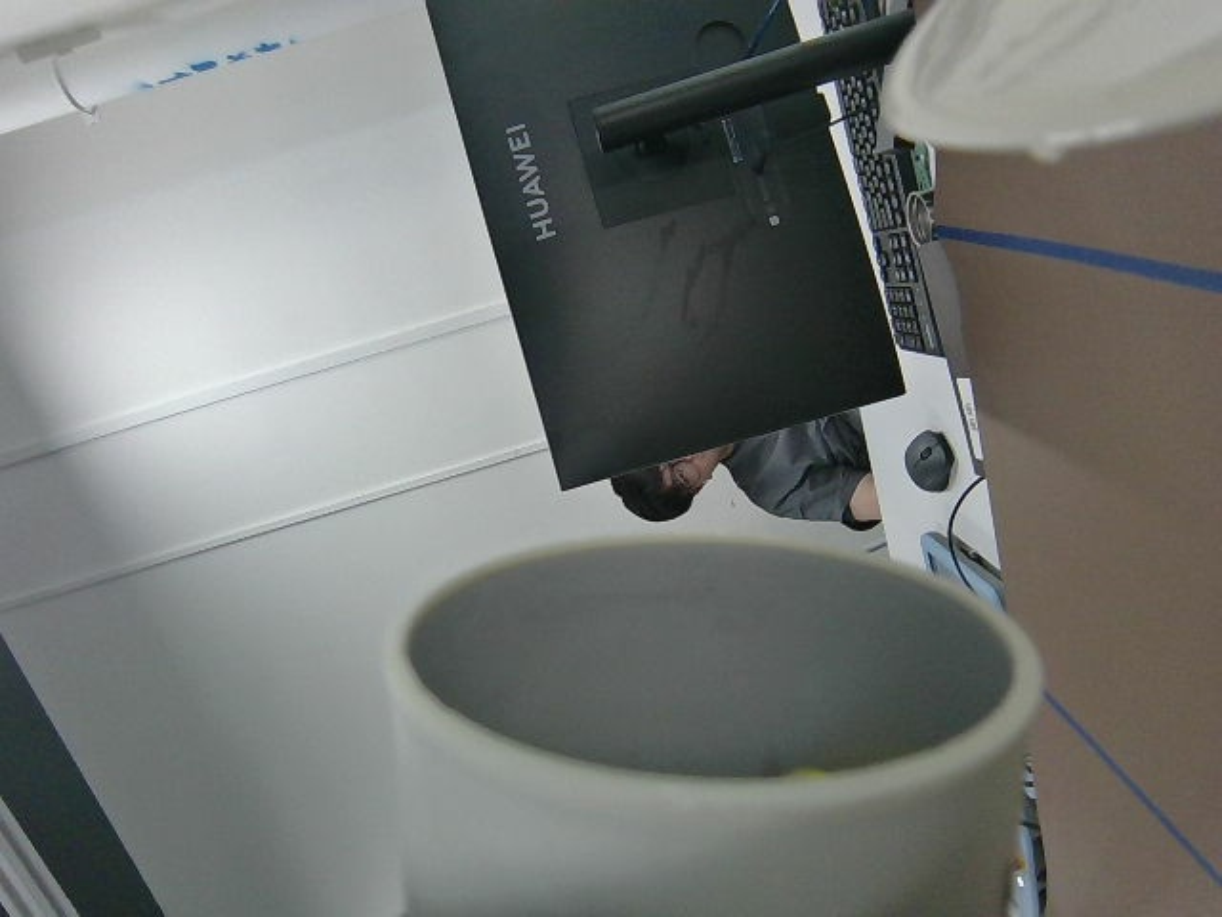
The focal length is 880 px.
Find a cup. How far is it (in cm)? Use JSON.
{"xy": [711, 726], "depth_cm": 15.6}
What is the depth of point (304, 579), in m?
2.780
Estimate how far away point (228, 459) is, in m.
2.651
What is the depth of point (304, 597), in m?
2.798
